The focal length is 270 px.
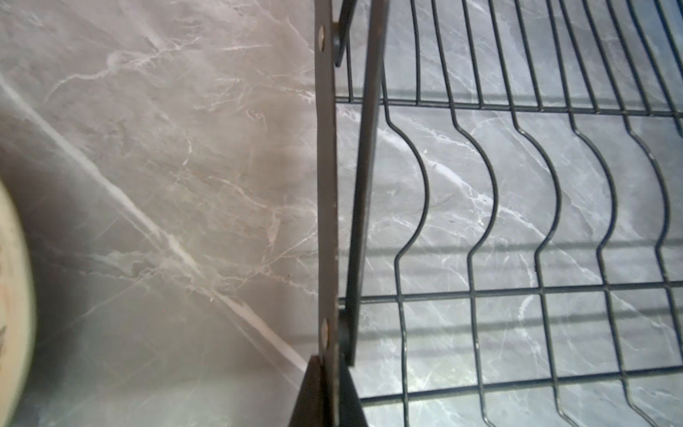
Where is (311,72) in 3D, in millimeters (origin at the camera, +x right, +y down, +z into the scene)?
(-19, -79, 161)

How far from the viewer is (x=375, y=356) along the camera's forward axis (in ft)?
0.442

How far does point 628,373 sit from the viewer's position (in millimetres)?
156

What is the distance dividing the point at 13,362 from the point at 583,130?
0.315 m

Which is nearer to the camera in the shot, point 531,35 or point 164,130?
point 164,130

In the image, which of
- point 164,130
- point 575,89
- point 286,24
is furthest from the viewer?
point 575,89

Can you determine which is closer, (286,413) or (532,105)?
(286,413)

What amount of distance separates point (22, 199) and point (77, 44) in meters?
0.083

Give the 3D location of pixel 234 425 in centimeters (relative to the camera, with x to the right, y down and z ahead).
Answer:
(-4.8, 8.9, 11.7)

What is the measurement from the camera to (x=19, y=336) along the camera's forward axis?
9.6 cm

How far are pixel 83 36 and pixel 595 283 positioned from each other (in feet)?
1.047

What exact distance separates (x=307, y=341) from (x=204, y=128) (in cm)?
11.8

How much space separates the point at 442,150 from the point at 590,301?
11.8 centimetres

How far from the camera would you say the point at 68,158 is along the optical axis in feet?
0.421

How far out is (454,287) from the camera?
14.9 centimetres

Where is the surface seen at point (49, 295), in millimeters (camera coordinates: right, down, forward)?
(-133, 35, 115)

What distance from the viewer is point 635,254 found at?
0.172 metres

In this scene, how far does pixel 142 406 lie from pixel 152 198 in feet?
0.293

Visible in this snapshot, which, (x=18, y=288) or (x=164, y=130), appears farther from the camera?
(x=164, y=130)

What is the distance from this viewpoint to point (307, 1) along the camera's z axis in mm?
172

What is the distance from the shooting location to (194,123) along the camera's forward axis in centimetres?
14.3

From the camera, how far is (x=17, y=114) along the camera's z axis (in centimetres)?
12.8

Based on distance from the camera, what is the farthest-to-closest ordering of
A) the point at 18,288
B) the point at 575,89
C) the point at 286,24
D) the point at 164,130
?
the point at 575,89 > the point at 286,24 > the point at 164,130 > the point at 18,288
